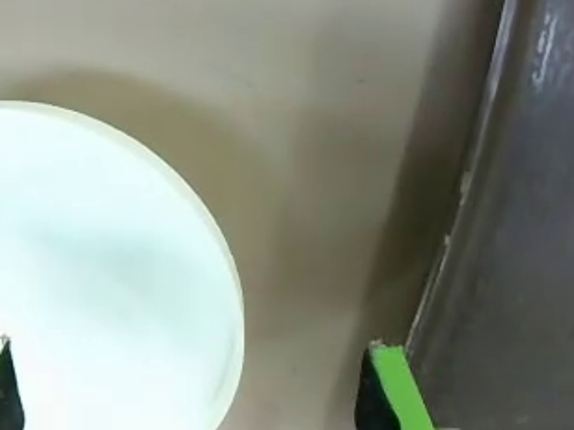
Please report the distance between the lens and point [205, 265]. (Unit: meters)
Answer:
0.149 m
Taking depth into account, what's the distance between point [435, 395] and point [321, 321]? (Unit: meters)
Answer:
0.048 m
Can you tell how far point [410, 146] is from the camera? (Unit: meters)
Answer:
0.191 m
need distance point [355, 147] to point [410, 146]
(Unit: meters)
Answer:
0.016 m
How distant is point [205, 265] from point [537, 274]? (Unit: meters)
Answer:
0.110 m
